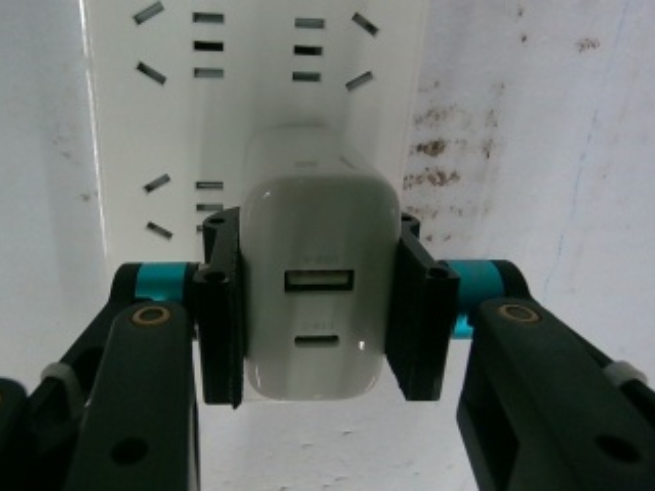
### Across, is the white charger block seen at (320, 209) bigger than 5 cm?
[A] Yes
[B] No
[B] No

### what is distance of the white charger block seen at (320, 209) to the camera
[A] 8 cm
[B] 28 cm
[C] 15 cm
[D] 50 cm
[A] 8 cm

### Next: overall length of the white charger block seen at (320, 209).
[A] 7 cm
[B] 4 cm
[A] 7 cm

